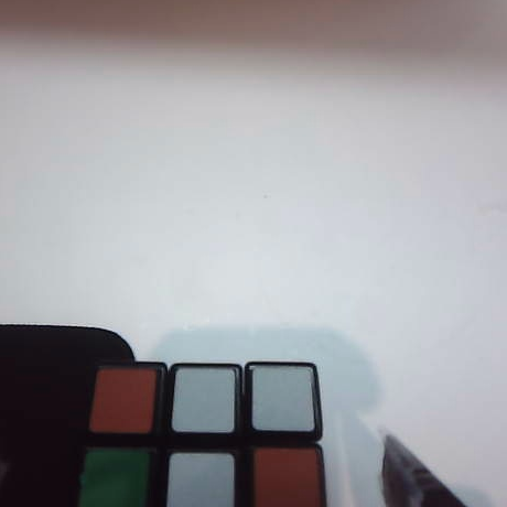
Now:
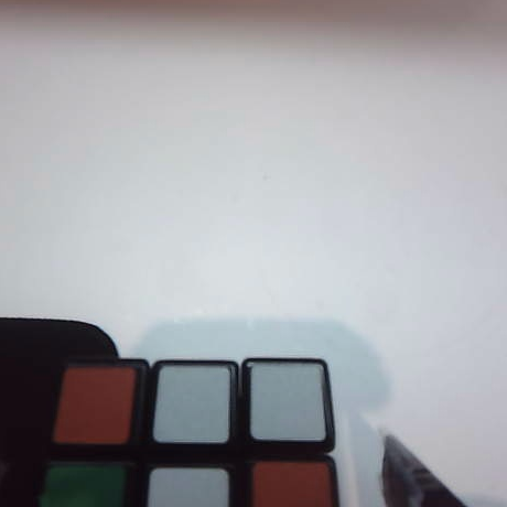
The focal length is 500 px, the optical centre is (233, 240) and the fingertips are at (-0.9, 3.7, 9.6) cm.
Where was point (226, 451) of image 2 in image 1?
[232, 438]
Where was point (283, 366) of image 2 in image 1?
[279, 369]
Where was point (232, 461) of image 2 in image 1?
[237, 447]
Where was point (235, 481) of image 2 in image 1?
[239, 463]
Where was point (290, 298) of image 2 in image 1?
[287, 307]
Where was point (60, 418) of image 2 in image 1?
[94, 411]
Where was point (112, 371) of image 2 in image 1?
[137, 372]
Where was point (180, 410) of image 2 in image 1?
[193, 405]
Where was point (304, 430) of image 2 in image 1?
[297, 422]
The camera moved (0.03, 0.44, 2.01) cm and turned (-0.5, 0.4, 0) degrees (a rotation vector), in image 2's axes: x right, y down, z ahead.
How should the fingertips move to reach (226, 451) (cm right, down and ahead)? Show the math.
Same point in image 1: (232, 438)
Lens distortion: small
Corrected for the turn = (232, 438) rotated by (0.5, -0.4, 0) degrees = (229, 433)
Parallax in y = 433 - 451 = -18 px
Pixels from centre = 433 - 240 = 193 px
Depth = (focal length · move down - pixels from centre · move ahead) / parallax = (500 · 0.44 - 193 · 2.01) / (-18) = (220 - 387.93) / (-18) = -167.93 / (-18) = 9.3 cm
Right of the camera = (x - centre x) · depth / focal length = (226 - 233) · 9.3 / 500 = -0.1 cm
Down from the camera = (y - centre y) · depth / focal length = (451 - 240) · 9.3 / 500 = 3.9 cm
From the fingertips = (right, down, depth) - fingertips = (-0.1, 3.9, 9.3) - (-0.9, 3.7, 9.6) = (0.8, 0.2, -0.3) cm
Is that point where the fingertips would close? yes
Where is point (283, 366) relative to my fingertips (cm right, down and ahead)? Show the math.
Same point in image 1: (279, 369)
Lens distortion: small
Corrected for the turn = (279, 369) rotated by (0.5, -0.4, 0) degrees = (275, 364)
Parallax in x = 275 - 283 = -8 px, too small to triangulate
Depth ≈ 11.1 cm
Right of the camera = (x - centre x) · depth / focal length = (283 - 233) · 11.1 / 500 = 1.1 cm
Down from the camera = (y - centre y) · depth / focal length = (366 - 240) · 11.1 / 500 = 2.8 cm
From the fingertips = (right, down, depth) - fingertips = (1.1, 2.8, 11.1) - (-0.9, 3.7, 9.6) = (2.0, -0.9, 1.5) cm
Is that point where the fingertips would close? no
